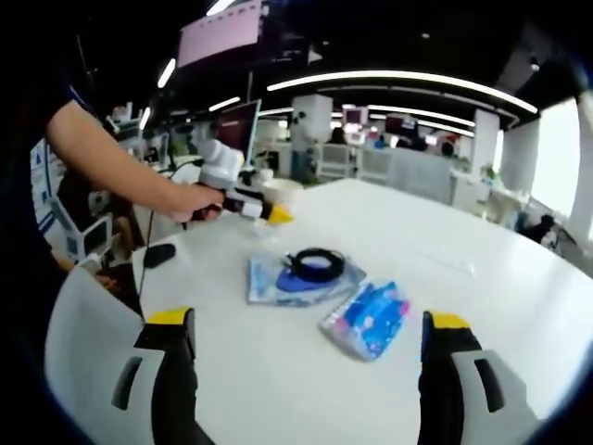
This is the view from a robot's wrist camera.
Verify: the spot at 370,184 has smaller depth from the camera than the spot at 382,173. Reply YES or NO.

YES

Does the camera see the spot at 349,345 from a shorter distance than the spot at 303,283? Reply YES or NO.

YES

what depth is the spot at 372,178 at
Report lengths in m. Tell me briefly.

It's about 2.39 meters away.

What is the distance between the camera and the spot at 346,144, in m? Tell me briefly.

It's roughly 2.89 meters from the lens.

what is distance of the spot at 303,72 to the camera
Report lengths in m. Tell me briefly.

Looks like 3.81 meters.

